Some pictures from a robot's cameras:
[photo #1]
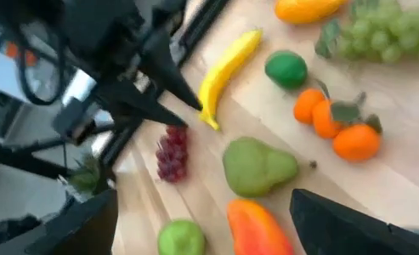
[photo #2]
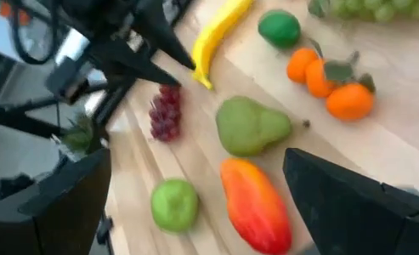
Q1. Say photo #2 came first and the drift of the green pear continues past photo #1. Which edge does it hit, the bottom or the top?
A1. the bottom

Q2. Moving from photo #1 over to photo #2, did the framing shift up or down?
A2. down

